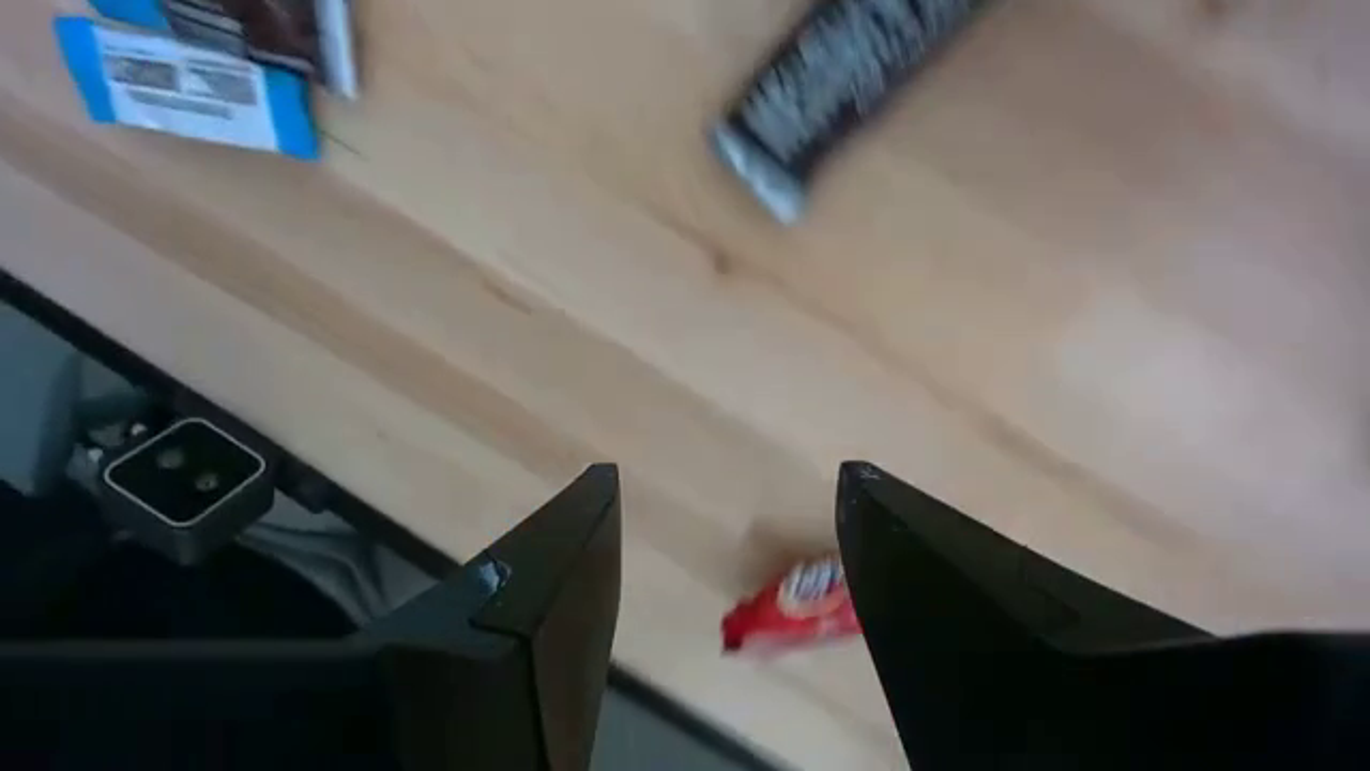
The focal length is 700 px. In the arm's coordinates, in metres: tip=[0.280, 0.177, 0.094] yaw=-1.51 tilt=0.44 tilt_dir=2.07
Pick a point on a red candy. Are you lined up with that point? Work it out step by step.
Red candy: pixel (797, 611)
Going straight down, the gripper lands at: (862, 279)
Gap right in the image ~ -0.001 m
Gap up in the image ~ -0.102 m
Image right, in the arm's axes = (cos(yaw), sin(yaw)) = (cos(-1.51), sin(-1.51)) = (0.061, -0.998)
Image up, in the arm's axes = (-sin(yaw), cos(yaw)) = (0.998, 0.061)
Move = gap right * image right + gap up * image up = -0.001 * (0.061, -0.998) + (-0.102) * (0.998, 0.061) = (-0.102, -0.005) m
Target = tip + move = (0.280, 0.177) + (-0.102, -0.005) = (0.178, 0.172) m
Distance to move = sqrt((-0.102)**2 + (-0.005)**2) = 0.102 m
Lined up (within 0.02 m)? 0.102 >= 0.02, so no
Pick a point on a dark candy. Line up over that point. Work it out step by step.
Dark candy: pixel (846, 88)
Going straight down, the gripper lands at: (862, 279)
Gap right in the image ~ -0.008 m
Gap up in the image ~ 0.049 m
Image right, in the arm's axes = (cos(yaw), sin(yaw)) = (cos(-1.51), sin(-1.51)) = (0.061, -0.998)
Image up, in the arm's axes = (-sin(yaw), cos(yaw)) = (0.998, 0.061)
Move = gap right * image right + gap up * image up = -0.008 * (0.061, -0.998) + 0.049 * (0.998, 0.061) = (0.048, 0.011) m
Target = tip + move = (0.280, 0.177) + (0.048, 0.011) = (0.328, 0.188) m
Distance to move = sqrt(0.048**2 + 0.011**2) = 0.049 m
Already lined up (within 0.02 m)? 0.049 >= 0.02, so no
